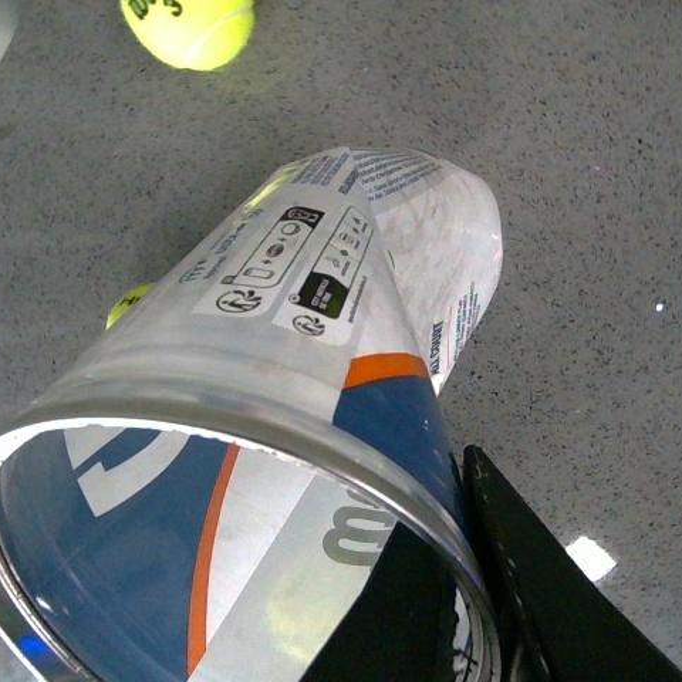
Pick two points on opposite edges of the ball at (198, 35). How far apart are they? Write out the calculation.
Real size ≈ 6.0 cm
Edges: (135, 35), (249, 35)
Size in pixels = 249 - 135 = 114 px
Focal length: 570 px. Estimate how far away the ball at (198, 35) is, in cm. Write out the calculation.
Depth = focal length · real size / size in pixels = 570 · 6.0 / 114 = 30.0 cm
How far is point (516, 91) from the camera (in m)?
0.318
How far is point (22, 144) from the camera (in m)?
0.386
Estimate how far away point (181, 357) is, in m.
0.070
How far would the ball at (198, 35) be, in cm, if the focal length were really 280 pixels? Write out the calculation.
Depth = focal length · real size / size in pixels = 280 · 6.0 / 114 = 14.7 cm
